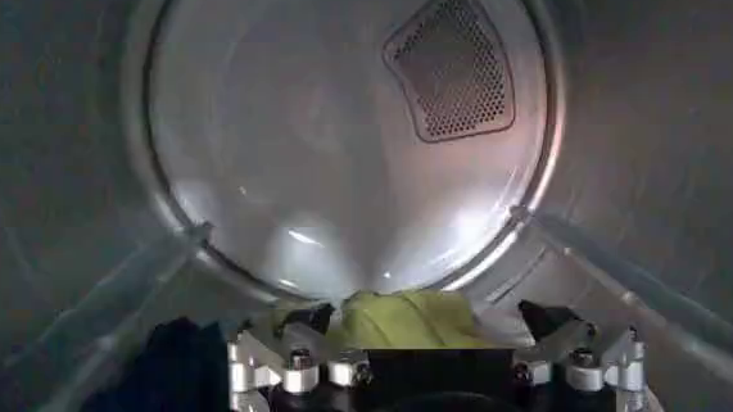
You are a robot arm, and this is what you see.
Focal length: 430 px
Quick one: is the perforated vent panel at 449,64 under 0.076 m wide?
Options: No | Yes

No

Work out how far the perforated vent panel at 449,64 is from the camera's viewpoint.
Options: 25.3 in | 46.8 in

25.3 in

